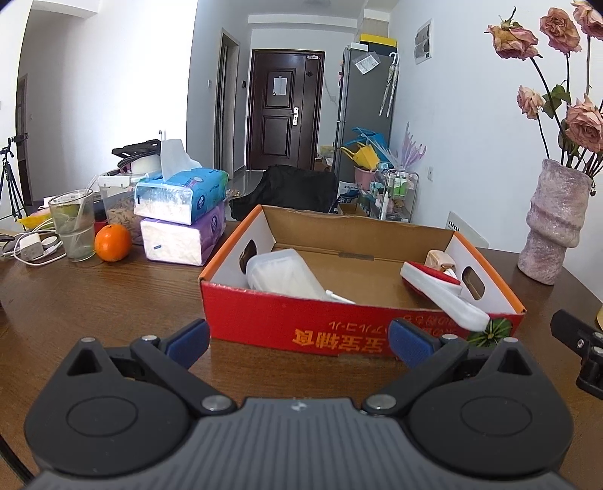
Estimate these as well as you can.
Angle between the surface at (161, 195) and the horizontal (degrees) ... 85°
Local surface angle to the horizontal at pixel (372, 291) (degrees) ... 1°
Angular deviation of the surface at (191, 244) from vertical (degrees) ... 1°
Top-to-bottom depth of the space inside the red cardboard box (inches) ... 2.7 inches
